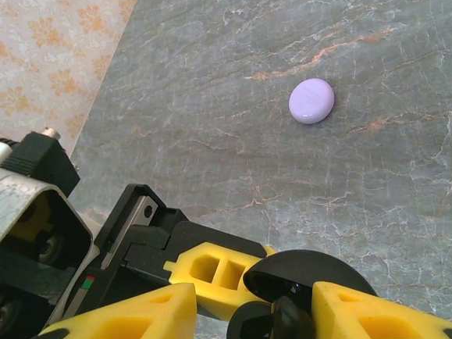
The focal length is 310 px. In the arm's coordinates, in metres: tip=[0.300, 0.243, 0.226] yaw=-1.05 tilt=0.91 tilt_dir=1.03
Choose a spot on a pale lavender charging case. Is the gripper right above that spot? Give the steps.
Pale lavender charging case: pixel (311, 101)
Going straight down, the gripper lands at: (271, 294)
Gap right in the picture ≈ -0.045 m (measured in the arm's xy plane; from this camera angle, the point appears right of the landing spot)
Gap up in the picture ≈ 0.181 m
Picture right, in the arm's axes = (cos(yaw), sin(yaw)) = (cos(-1.05), sin(-1.05)) = (0.498, -0.867)
Picture up, in the arm's axes = (-sin(yaw), cos(yaw)) = (0.867, 0.498)
Move = gap right × picture right + gap up × picture up = -0.045 × (0.498, -0.867) + 0.181 × (0.867, 0.498) = (0.135, 0.129) m
Goal = tip + move = (0.300, 0.243) + (0.135, 0.129) = (0.435, 0.372) m
Distance to move = √(0.135² + 0.129²) = 0.187 m
Lined up (within 0.02 m)? 0.187 ≥ 0.02, so no
